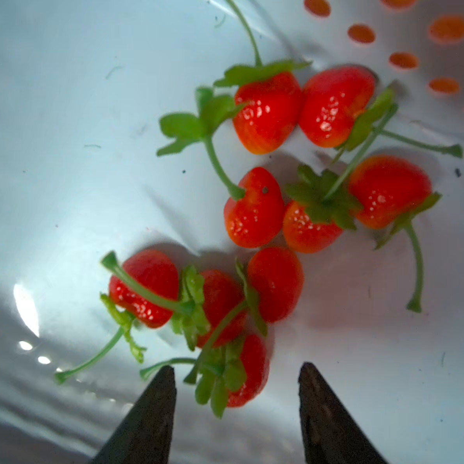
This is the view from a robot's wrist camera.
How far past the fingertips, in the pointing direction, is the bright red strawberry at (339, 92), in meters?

0.03

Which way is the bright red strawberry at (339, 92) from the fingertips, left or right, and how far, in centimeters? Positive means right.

3

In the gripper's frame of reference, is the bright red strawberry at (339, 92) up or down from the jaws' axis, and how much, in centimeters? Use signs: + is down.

-9

